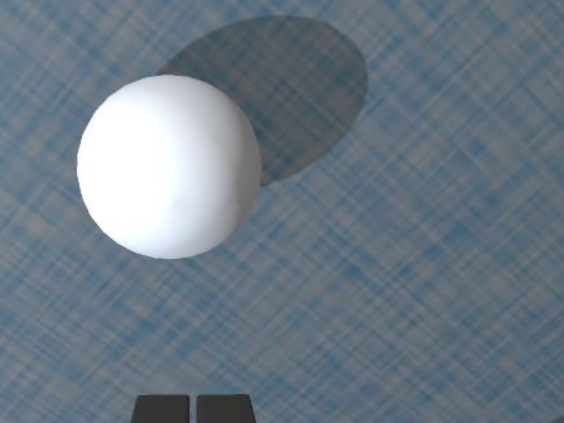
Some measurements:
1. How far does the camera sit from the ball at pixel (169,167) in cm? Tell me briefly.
The depth is 22 cm.
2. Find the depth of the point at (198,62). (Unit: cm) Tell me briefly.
Its depth is about 27 cm.
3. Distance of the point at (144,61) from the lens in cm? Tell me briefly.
Its depth is about 27 cm.
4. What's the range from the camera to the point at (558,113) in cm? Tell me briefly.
The depth is 30 cm.
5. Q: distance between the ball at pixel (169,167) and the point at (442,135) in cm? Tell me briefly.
I'd say 13 cm.
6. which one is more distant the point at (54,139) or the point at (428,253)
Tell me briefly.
Farther: the point at (428,253)
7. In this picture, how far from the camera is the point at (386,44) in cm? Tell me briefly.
Its depth is about 28 cm.
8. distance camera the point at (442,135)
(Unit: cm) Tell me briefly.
About 30 cm.
